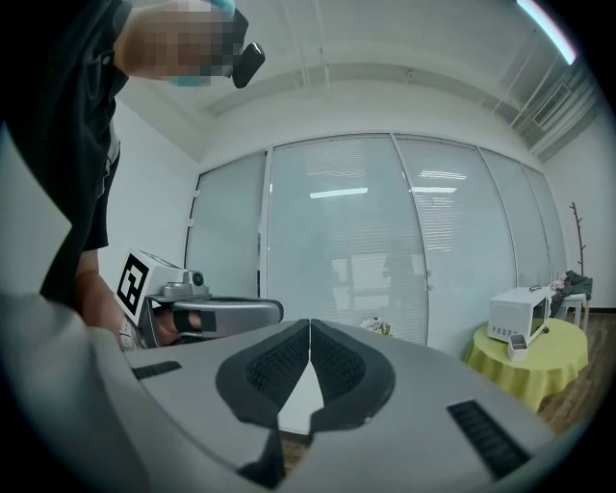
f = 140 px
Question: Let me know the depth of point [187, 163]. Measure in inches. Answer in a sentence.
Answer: From the viewpoint of this photo, point [187, 163] is 49.3 inches away.

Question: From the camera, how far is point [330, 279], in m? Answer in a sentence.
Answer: The camera is separated from point [330, 279] by 0.916 meters.

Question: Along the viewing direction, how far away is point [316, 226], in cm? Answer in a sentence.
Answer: The range from the camera to point [316, 226] is 99.6 centimeters.

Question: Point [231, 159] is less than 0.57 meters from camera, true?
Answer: no

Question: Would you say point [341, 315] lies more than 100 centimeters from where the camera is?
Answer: no

